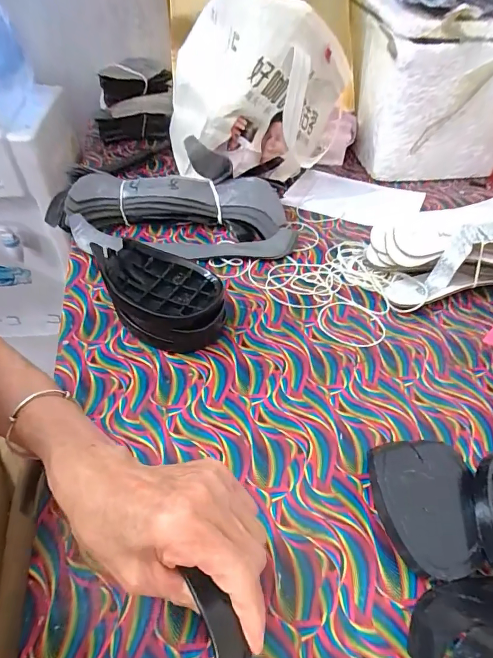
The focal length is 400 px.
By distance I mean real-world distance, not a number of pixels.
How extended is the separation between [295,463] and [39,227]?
614 millimetres

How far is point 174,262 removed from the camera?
463mm

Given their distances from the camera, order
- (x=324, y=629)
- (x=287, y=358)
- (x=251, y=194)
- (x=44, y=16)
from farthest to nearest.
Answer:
(x=44, y=16)
(x=251, y=194)
(x=287, y=358)
(x=324, y=629)

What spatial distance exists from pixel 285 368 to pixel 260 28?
50.9cm

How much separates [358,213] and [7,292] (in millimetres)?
693

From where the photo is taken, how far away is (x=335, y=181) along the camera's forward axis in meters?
0.76

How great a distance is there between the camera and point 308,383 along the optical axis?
410mm

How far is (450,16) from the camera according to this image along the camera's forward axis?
65.9 centimetres

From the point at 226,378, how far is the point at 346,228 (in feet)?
1.16

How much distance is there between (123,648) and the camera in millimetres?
235

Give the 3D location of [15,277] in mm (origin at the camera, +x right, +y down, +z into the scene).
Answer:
(-449, -90, 800)

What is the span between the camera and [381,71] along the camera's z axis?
720 millimetres

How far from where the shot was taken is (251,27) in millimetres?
645

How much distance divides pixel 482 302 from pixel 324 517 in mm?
366

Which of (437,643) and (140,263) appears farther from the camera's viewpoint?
(140,263)

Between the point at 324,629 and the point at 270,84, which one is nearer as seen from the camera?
the point at 324,629

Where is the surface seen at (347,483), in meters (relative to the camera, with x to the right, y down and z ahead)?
(0.088, 0.137, 0.328)

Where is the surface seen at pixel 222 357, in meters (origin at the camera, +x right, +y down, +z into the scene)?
(-0.026, 0.036, 0.434)

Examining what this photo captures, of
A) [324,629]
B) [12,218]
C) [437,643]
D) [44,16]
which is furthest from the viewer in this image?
[44,16]

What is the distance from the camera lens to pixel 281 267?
1.824 ft

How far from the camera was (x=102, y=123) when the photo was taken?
0.84 m

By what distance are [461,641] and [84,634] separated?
9.54 inches

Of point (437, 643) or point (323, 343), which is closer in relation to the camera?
point (437, 643)
